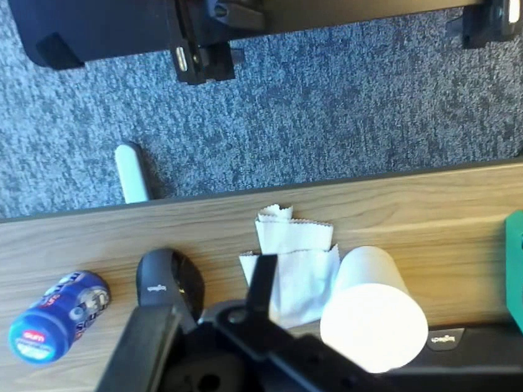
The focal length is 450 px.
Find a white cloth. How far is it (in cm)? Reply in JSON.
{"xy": [294, 238], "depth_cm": 46.7}
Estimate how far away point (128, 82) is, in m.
1.16
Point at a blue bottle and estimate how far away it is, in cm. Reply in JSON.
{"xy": [49, 326], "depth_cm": 41.8}
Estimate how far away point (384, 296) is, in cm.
36.6
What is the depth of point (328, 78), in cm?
111.4
